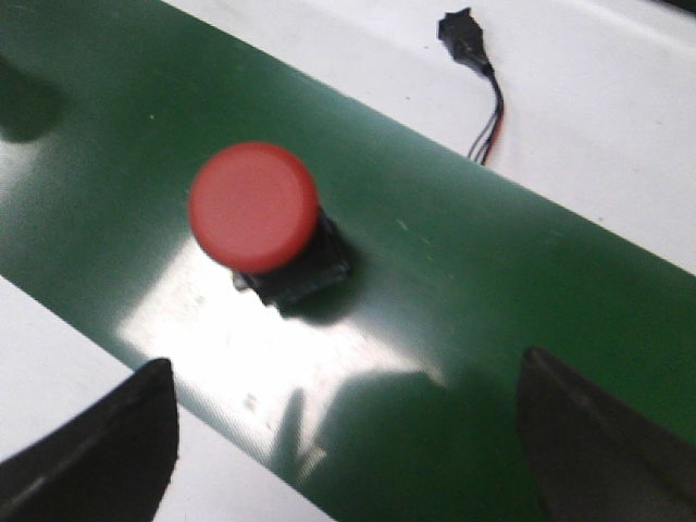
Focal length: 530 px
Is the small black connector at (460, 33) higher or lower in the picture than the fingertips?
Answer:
higher
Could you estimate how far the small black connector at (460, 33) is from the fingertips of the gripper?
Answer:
26.1 centimetres
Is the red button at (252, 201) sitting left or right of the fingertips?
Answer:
left
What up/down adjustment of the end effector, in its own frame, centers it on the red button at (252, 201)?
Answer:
up 3.3 centimetres
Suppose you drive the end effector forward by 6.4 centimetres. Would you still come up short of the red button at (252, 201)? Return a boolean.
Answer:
false
